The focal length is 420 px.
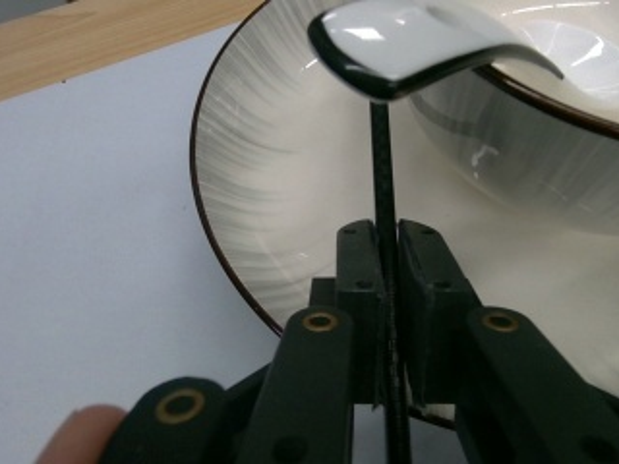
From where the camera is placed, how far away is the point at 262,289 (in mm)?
106

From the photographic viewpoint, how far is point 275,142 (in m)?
0.147

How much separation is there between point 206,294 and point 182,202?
0.038 m

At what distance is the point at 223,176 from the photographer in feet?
0.417

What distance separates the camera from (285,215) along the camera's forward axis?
135 mm

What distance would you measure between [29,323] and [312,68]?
5.11 inches

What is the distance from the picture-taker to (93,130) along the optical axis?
0.177 meters

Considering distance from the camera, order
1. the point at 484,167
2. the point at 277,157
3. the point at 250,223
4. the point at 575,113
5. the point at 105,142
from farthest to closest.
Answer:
the point at 105,142
the point at 277,157
the point at 250,223
the point at 484,167
the point at 575,113

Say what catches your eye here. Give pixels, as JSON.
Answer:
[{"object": "thin black chopstick", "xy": [382, 165]}]

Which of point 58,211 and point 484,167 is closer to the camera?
point 484,167

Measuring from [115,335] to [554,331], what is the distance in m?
0.129

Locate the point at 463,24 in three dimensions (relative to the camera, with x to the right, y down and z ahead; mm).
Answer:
(23, -31, 62)

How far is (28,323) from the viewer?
0.459ft

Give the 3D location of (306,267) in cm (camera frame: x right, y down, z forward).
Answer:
(-0.1, 1.1, 12.6)

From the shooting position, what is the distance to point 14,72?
0.230 metres

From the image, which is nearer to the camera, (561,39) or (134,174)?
(561,39)

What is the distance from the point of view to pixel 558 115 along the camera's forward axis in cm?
6.5

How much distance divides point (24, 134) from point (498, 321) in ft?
0.636
